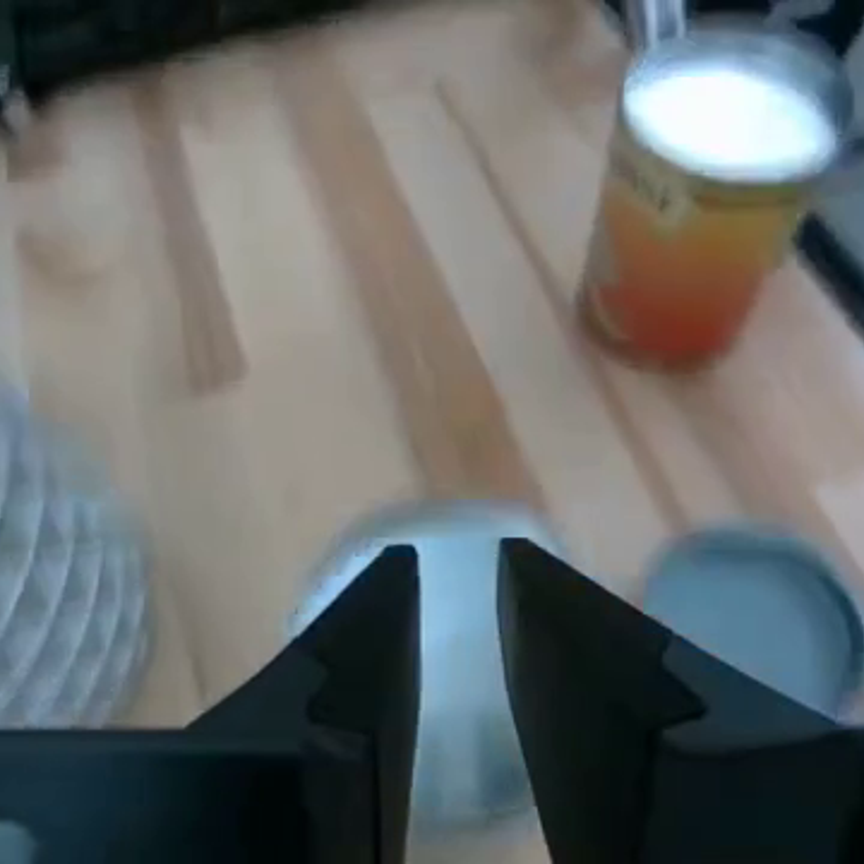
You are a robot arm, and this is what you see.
Measured from the camera, the can at (735, 94) is 9.1 in away.
Laterally, the can at (735, 94) lies away from the gripper tips by 3.7 in right.
In the tool frame, the up-or-down offset from the tool line to the can at (735, 94) is 2.9 in up.
